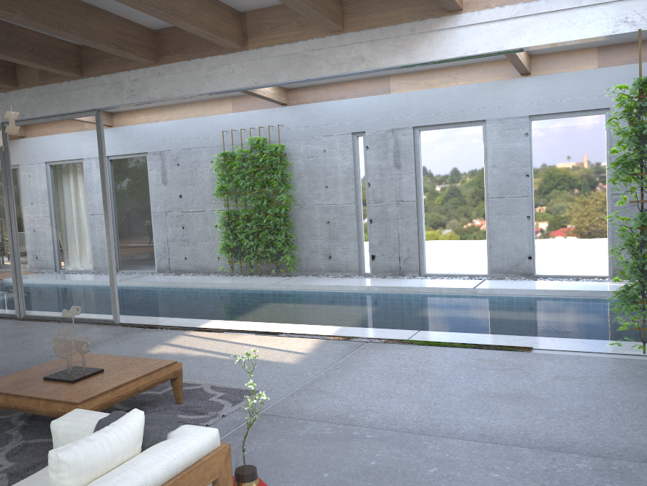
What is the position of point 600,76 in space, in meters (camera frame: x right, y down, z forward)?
(3.97, -2.39, 9.26)

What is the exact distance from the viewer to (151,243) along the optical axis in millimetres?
13311

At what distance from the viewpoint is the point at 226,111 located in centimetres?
1220

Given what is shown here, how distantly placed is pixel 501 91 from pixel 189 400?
7.06 metres

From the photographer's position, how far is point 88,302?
27.8 feet

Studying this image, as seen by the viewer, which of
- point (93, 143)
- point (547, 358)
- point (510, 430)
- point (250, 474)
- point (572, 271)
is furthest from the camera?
point (572, 271)

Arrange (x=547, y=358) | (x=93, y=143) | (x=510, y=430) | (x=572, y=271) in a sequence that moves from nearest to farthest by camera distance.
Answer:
(x=510, y=430)
(x=547, y=358)
(x=93, y=143)
(x=572, y=271)

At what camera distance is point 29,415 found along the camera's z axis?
4.89 meters

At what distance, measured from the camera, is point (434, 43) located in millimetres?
5974

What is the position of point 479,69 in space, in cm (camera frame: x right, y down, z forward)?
(244, -271, 1007)

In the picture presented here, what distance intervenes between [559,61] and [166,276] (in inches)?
316

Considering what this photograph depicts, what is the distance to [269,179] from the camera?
11.6m

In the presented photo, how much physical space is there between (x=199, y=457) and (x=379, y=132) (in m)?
8.48

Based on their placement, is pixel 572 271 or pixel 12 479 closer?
pixel 12 479

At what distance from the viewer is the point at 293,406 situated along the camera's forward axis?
483 cm

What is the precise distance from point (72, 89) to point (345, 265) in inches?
212

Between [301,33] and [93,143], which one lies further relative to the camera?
[93,143]

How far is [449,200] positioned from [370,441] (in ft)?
22.6

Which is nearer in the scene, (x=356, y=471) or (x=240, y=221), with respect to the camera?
(x=356, y=471)

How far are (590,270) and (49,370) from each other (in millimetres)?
7746

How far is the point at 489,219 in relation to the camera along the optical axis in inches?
400

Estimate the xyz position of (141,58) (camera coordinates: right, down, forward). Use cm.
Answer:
(-203, -205, 713)

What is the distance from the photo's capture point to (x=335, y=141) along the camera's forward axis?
11.2 meters
